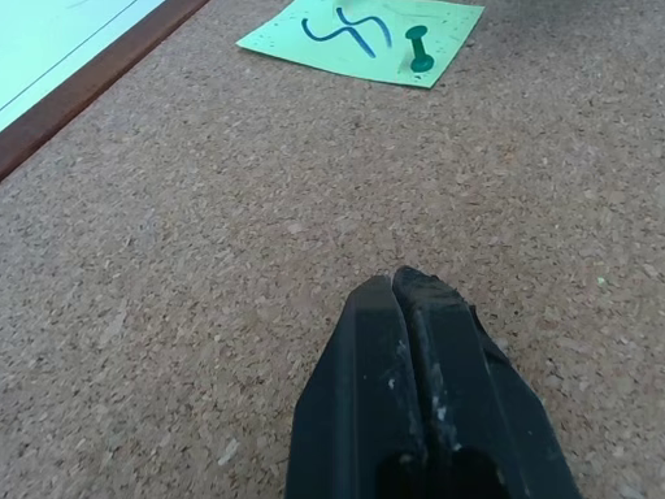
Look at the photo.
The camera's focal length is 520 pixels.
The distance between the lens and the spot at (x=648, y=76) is 5.5 in.
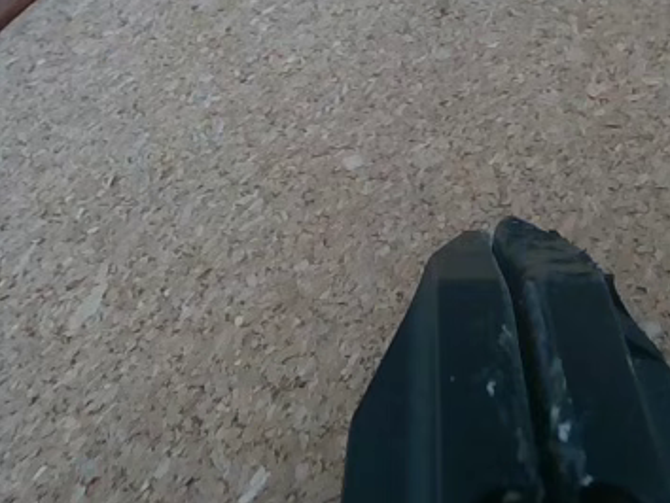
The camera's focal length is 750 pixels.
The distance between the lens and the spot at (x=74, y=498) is 4.0 in.
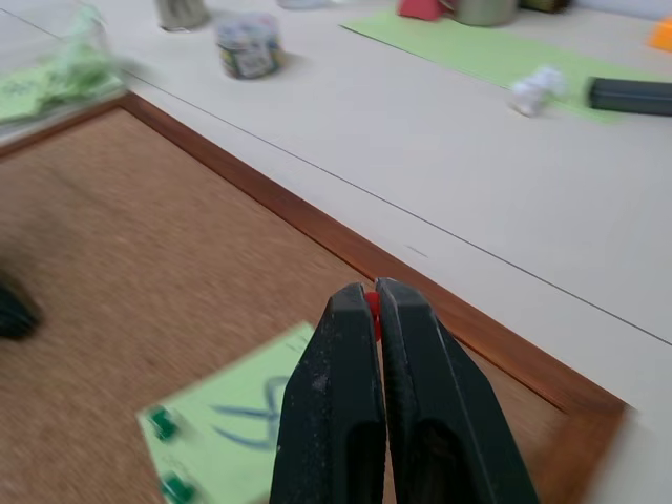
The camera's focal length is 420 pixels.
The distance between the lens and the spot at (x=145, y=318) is 7.4 in.
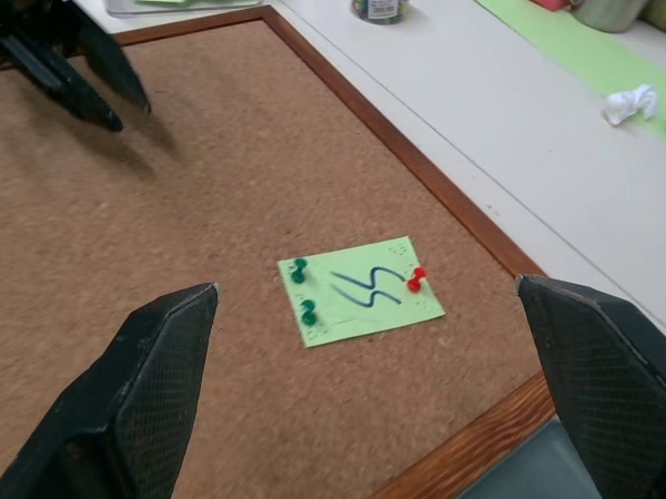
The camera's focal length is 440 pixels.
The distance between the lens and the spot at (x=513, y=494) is 7.3 in.
